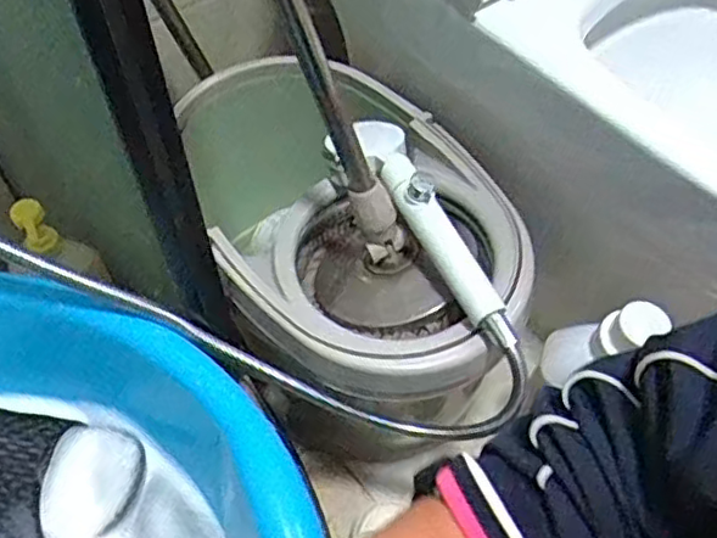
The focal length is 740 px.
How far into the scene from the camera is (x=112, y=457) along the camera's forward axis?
0.579 metres

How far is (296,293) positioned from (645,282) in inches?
13.12

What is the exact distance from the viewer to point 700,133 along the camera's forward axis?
2.876 feet

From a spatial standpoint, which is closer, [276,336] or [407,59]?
[276,336]

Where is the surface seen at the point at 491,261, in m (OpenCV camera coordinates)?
(0.134, -0.008, 0.748)

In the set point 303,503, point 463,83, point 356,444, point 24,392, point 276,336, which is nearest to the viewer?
point 303,503

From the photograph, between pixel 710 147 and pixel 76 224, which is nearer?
pixel 76 224

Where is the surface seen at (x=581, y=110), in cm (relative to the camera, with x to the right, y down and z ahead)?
(19.2, -13.7, 63.6)

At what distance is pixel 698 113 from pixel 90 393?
2.327ft

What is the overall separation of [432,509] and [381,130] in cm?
46.7

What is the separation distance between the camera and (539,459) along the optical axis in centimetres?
31.5

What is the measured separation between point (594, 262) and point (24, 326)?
20.90 inches

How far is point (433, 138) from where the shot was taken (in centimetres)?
80.4

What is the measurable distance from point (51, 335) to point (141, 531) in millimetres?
166

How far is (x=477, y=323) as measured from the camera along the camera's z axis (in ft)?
2.119

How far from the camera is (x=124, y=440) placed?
0.598 meters

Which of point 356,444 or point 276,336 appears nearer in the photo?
point 276,336

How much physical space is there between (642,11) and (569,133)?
0.700 ft

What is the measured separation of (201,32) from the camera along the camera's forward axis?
98.8 cm

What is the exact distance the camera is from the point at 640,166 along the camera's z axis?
623mm

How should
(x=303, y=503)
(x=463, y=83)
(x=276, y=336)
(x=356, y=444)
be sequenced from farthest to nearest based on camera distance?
1. (x=356, y=444)
2. (x=463, y=83)
3. (x=276, y=336)
4. (x=303, y=503)

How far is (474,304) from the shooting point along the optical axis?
65.2cm

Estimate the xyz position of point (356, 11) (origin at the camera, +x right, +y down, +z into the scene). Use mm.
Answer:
(-3, -296, 852)
